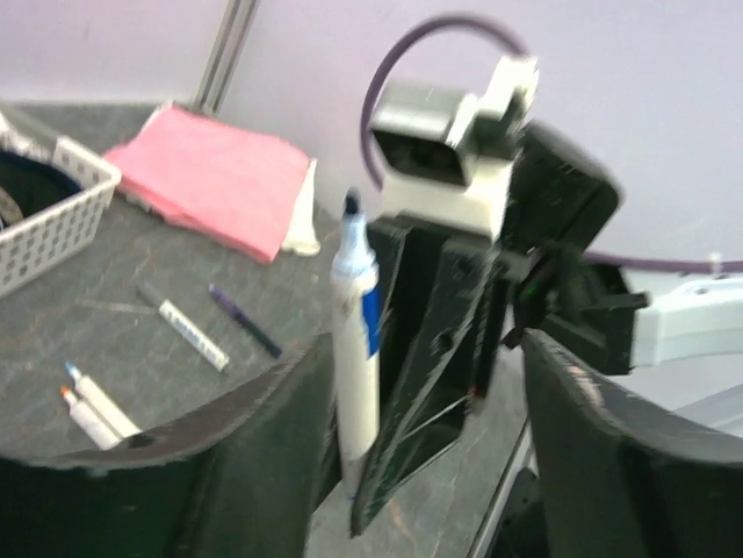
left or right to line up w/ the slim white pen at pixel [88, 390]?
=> left
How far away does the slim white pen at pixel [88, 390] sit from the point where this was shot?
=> 37.7 cm
